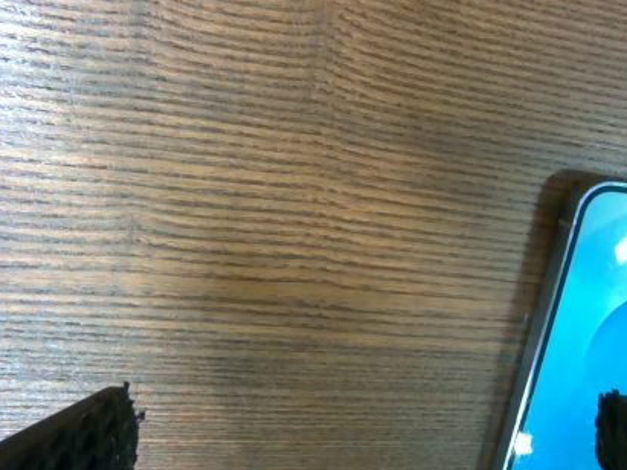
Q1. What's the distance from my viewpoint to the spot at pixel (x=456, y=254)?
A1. Somewhere near 126 mm.

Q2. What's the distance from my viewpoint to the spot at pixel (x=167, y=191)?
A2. Somewhere near 117 mm.

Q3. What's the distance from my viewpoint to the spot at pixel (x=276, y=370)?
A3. Somewhere near 131 mm.

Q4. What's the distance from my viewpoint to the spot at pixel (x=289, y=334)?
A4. Somewhere near 129 mm.

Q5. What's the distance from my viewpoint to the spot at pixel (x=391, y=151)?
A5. Somewhere near 118 mm.

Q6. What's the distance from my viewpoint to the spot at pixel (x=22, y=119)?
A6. Somewhere near 111 mm.

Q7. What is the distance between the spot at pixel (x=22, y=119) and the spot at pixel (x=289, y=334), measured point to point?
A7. roughly 75 mm

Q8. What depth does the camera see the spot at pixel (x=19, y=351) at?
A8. About 125 mm.

